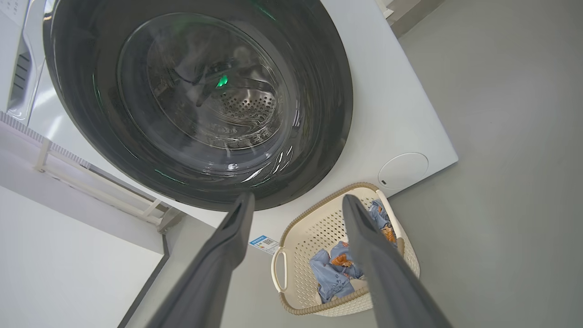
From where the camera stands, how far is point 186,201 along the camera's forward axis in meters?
0.49

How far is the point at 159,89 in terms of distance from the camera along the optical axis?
15.64 inches

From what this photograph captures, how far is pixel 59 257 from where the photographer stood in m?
1.20

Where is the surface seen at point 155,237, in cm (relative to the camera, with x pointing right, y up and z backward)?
(-100.8, -53.8, -163.5)

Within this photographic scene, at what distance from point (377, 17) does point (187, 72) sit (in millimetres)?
313

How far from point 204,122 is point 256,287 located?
1.804 feet

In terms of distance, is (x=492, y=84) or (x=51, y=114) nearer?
(x=51, y=114)

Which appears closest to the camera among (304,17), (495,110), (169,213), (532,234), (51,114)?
(304,17)

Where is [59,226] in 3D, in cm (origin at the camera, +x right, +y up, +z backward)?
(-131.8, -34.5, -120.2)

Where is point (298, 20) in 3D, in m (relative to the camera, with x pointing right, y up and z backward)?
(0.007, 0.174, -0.266)

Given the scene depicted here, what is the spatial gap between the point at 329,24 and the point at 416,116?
9.31 inches

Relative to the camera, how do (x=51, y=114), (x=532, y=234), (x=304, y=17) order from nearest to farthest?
1. (x=304, y=17)
2. (x=532, y=234)
3. (x=51, y=114)

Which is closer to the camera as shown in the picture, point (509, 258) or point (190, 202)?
point (509, 258)

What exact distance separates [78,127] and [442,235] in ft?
2.29

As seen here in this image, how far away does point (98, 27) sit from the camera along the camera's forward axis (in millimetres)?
298

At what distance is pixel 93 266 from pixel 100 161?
4.447ft

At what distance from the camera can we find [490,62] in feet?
1.87

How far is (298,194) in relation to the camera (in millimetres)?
470

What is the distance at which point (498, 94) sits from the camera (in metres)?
0.51

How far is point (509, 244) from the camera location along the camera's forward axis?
34.9 centimetres

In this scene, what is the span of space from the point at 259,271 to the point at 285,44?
0.69 m

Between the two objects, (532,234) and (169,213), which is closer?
(532,234)

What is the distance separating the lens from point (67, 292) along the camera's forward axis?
4.074ft
